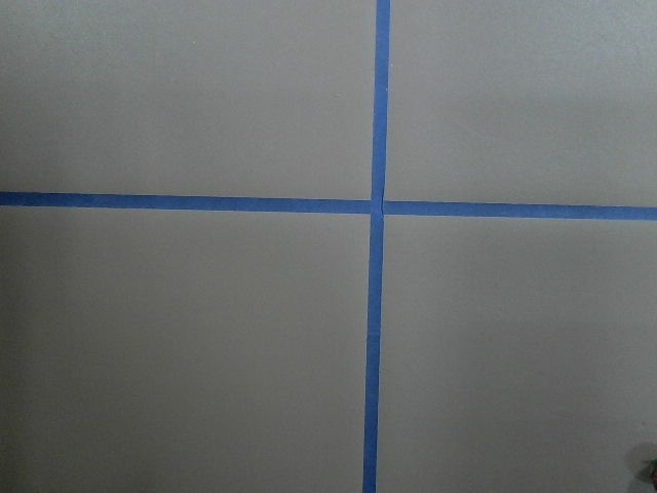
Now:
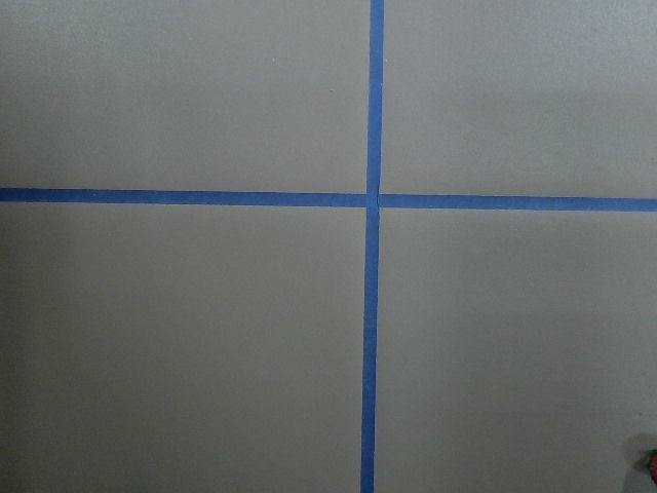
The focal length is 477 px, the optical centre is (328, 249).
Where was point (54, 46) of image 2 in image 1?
[55, 48]
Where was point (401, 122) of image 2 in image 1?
[407, 128]
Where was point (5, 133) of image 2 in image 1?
[5, 136]
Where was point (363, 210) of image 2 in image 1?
[368, 216]
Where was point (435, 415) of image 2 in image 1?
[438, 423]
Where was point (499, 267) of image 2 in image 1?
[504, 275]
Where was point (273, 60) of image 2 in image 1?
[277, 64]
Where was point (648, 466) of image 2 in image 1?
[651, 476]
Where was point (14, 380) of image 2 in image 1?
[14, 386]
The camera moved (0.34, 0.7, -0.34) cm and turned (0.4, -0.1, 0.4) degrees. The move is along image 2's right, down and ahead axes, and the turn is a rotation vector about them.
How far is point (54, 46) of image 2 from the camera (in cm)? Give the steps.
In image 1: (55, 48)
Lens distortion: small
Corrected for the turn = (55, 48) rotated by (-0.4, 0.1, -0.4) degrees = (56, 54)
Disparity in y = 54 − 46 = 8 px, too small to triangulate
Estimated depth ≈ 34.1 cm
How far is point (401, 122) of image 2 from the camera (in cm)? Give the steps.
In image 1: (407, 128)
Lens distortion: small
Corrected for the turn = (407, 128) rotated by (-0.4, 0.1, -0.4) degrees = (407, 131)
Disparity in y = 131 − 122 = 9 px, too small to triangulate
Estimated depth ≈ 34.4 cm
